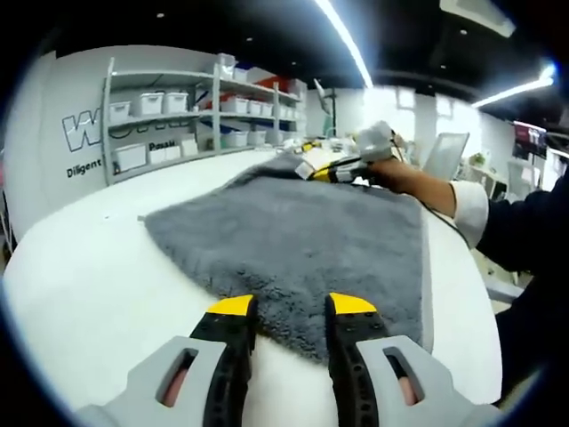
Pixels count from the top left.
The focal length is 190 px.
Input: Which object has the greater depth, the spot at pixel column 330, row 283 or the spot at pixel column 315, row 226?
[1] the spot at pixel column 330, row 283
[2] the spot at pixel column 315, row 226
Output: [2]
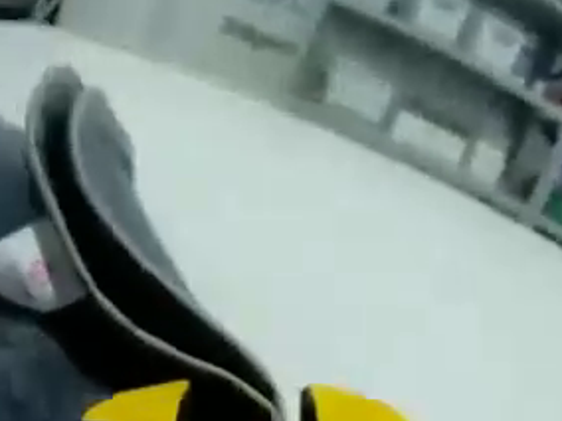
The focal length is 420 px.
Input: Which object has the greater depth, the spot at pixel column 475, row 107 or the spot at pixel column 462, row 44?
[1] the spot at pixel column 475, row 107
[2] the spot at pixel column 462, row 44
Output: [1]
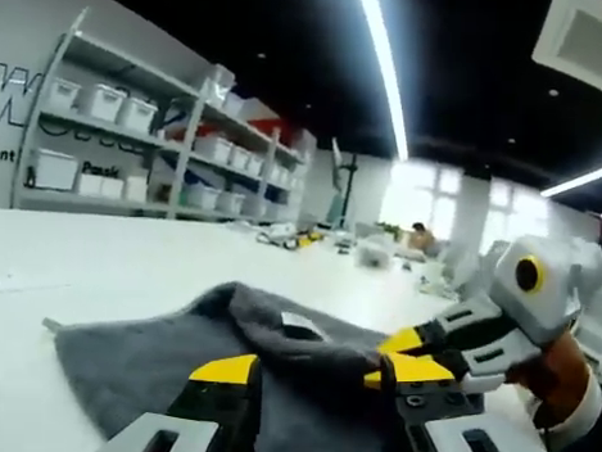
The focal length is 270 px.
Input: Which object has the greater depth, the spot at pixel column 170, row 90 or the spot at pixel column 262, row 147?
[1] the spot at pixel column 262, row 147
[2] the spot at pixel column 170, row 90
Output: [1]
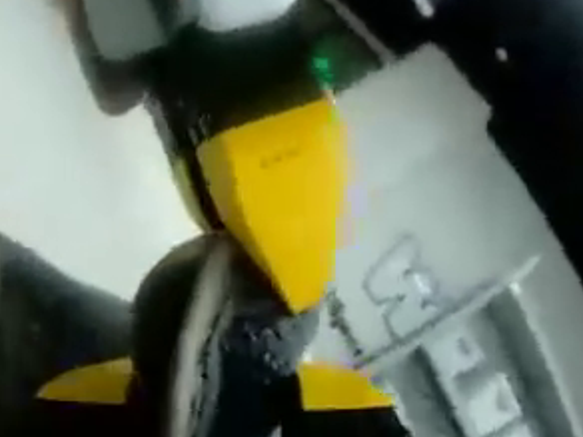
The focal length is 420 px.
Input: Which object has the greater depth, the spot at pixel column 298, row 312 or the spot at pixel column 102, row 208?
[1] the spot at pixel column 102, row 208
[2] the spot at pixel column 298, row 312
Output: [1]
